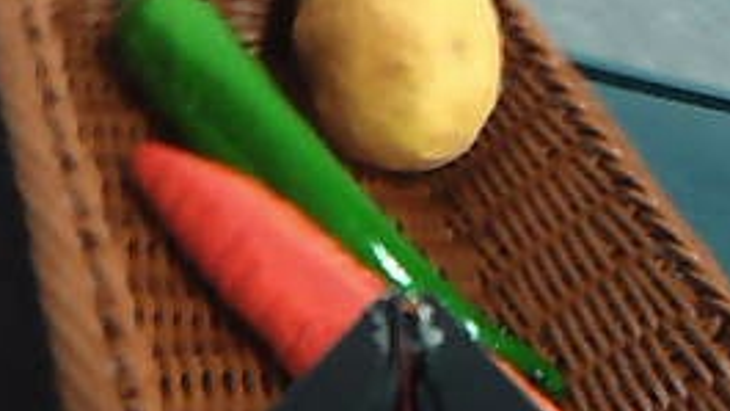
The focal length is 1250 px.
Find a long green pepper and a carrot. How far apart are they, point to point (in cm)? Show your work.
Long green pepper: pixel (235, 114), depth ≈ 33.8 cm
Carrot: pixel (254, 252), depth ≈ 29.6 cm
Gap across the image ≈ 3.3 cm
Depth gap = 33.8 − 29.6 = 4.2 cm
Straight-line distance = √(gap across the image² + depth gap²) = √(3.3² + 4.2²) = 5.3 cm
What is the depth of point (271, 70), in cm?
42.2
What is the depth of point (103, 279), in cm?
22.0
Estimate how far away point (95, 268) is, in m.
0.22
